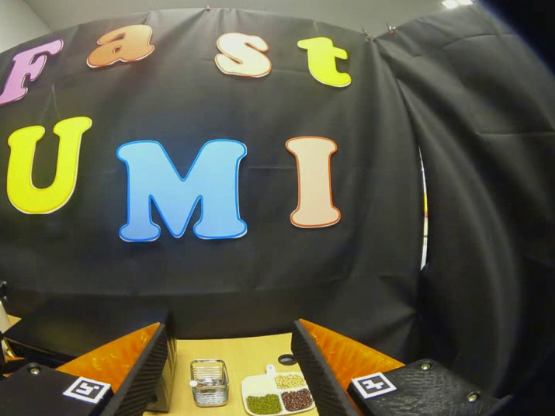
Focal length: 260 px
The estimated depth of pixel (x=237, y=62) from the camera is 68.5 centimetres.
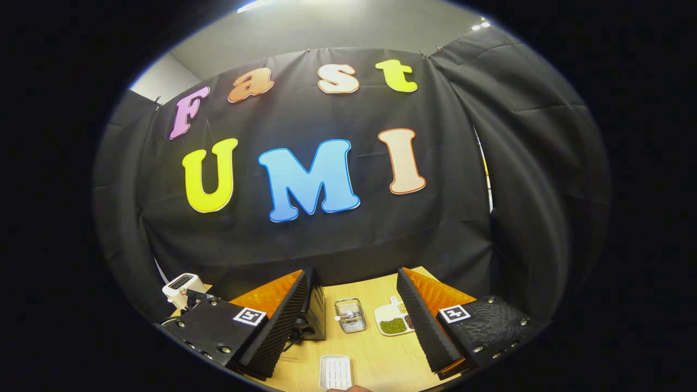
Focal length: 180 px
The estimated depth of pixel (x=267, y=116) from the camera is 57.8 centimetres.
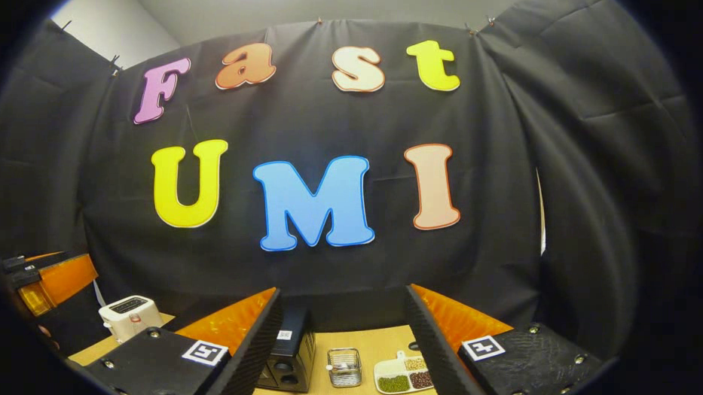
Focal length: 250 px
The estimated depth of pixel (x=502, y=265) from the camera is 71.5 centimetres.
